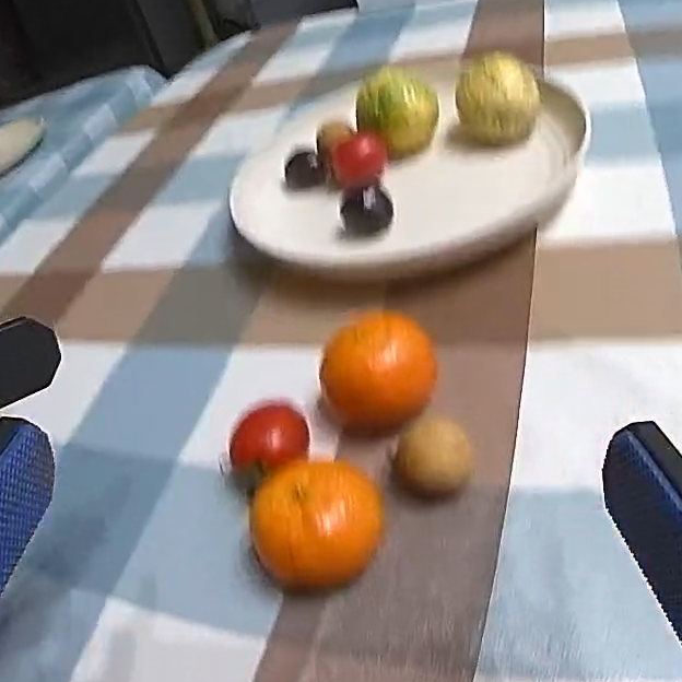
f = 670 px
Prompt: How wide does the small brownish fruit located at <435, 453> measure, in centimetres?
Response: Roughly 2.8 cm.

Prompt: the orange located at <377, 368> or the small brown fruit located at <331, 139> nearer to camera
Response: The orange.

Prompt: Give your best guess for how wide the pale yellow fruit located at <497, 101> is. Use centimetres.
Response: Roughly 4.8 cm.

Prompt: Please work out how wide the green-yellow fruit located at <397, 112> is. Use centimetres.
Response: Roughly 5.4 cm.

